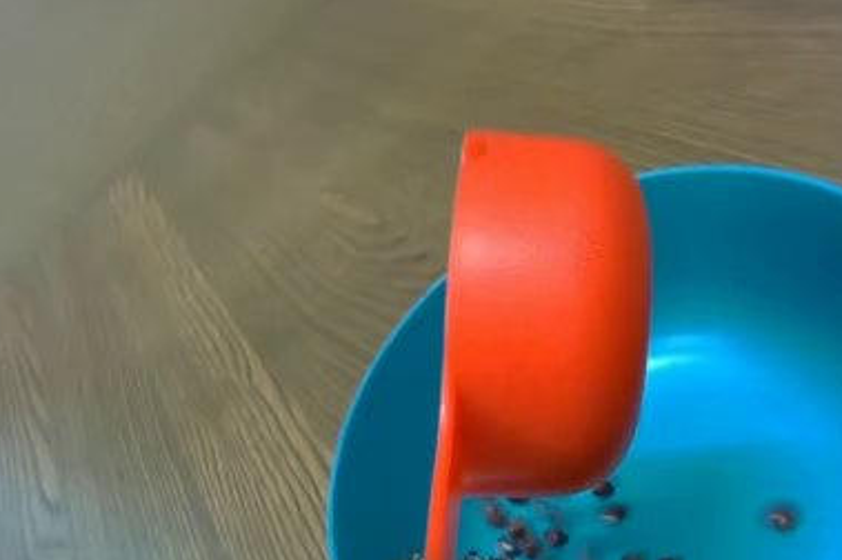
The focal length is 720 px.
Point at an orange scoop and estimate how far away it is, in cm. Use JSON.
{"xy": [547, 256], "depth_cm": 10.3}
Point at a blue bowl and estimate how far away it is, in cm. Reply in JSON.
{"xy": [825, 416], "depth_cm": 21.1}
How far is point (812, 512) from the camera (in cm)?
20.1
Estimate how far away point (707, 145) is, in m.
0.381
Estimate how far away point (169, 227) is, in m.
0.670
